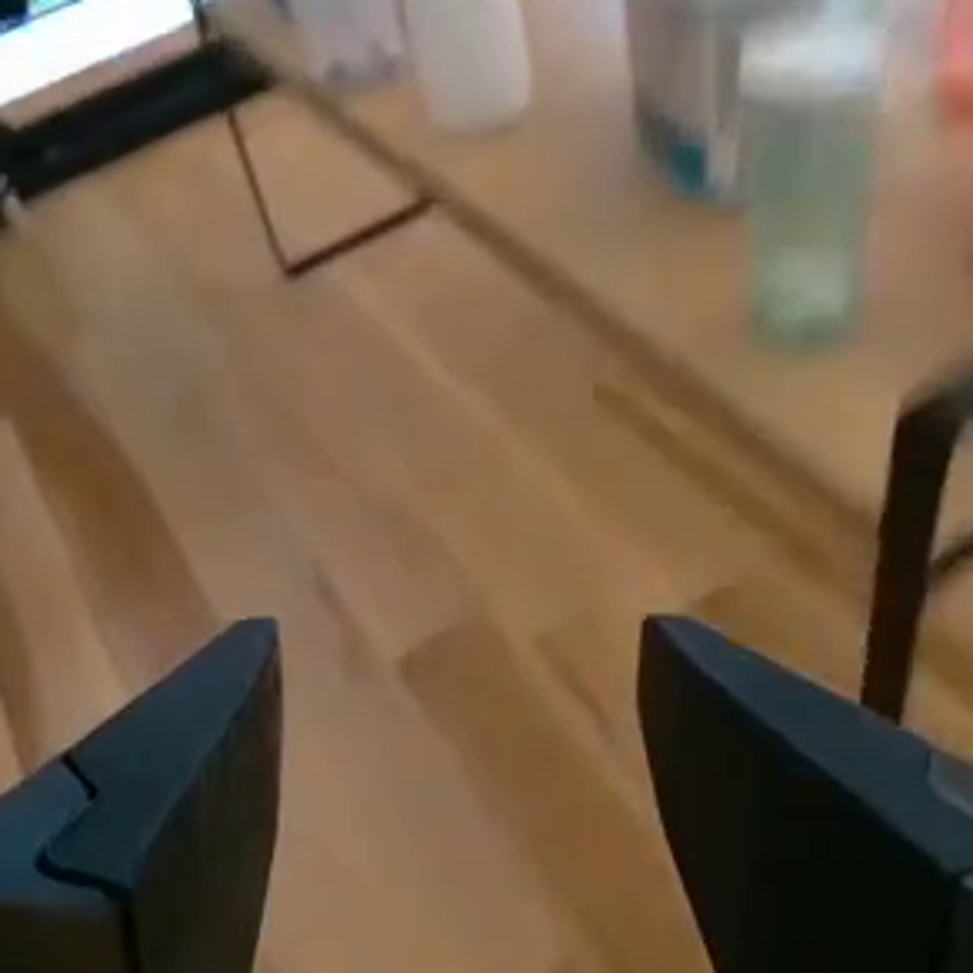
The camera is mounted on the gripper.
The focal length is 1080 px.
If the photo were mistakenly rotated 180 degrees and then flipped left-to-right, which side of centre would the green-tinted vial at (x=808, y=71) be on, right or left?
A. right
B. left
A
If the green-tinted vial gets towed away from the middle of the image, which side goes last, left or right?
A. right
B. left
B
